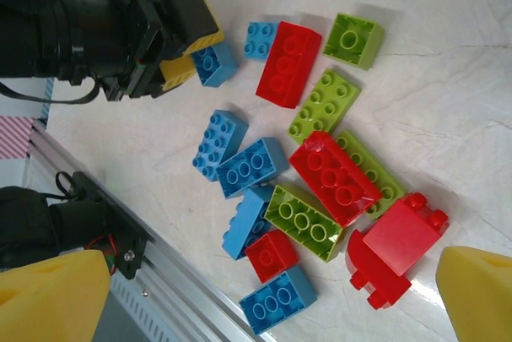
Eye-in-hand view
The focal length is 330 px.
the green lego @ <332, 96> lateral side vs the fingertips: right
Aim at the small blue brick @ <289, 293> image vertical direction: down
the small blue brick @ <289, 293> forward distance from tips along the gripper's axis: 113 mm
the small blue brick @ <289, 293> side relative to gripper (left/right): right
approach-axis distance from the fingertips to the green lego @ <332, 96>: 177 mm
